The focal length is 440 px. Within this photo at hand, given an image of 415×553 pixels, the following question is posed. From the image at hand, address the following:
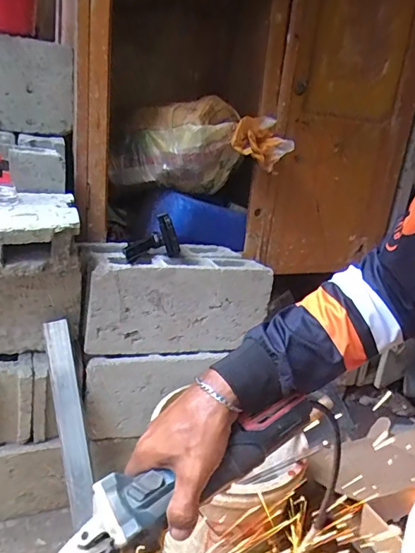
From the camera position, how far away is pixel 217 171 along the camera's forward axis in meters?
1.117

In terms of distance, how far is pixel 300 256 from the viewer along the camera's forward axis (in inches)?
50.46

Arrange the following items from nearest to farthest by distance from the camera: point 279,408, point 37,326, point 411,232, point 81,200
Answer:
point 411,232 < point 279,408 < point 37,326 < point 81,200

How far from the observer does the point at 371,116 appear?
1.233 m

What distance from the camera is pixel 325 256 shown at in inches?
52.10

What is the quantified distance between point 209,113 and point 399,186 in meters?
0.643

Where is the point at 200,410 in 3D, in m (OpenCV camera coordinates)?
(-0.006, 0.117, 0.387)

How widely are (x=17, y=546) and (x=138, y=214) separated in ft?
2.902

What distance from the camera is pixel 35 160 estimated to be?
90.9 centimetres

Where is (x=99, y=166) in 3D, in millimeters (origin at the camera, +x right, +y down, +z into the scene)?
(-241, -246, 988)

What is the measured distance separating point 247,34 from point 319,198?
25.02 inches

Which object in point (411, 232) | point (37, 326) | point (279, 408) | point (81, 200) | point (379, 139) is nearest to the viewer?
point (411, 232)

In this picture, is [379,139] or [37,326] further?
[379,139]

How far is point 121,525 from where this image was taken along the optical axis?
36.2 cm

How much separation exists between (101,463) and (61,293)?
0.399m

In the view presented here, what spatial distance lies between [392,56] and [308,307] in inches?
40.76

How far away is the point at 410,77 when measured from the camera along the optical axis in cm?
122.1

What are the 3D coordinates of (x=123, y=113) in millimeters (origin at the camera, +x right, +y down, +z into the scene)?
(-257, -502, 1363)

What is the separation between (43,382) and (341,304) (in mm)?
669

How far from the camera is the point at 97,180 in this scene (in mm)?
994

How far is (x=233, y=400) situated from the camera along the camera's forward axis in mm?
392

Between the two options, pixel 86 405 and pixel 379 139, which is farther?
pixel 379 139

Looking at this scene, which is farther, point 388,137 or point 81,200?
point 388,137
